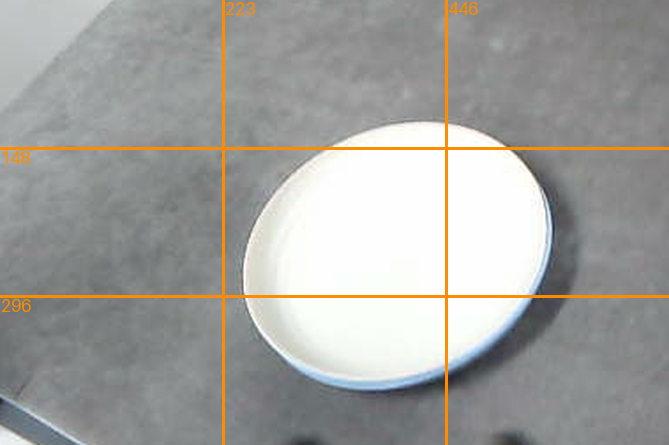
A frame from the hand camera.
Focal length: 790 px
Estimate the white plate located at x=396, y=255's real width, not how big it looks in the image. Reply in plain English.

201 mm or so.

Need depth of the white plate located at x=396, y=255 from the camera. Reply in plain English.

The camera is 533 mm from the white plate located at x=396, y=255.

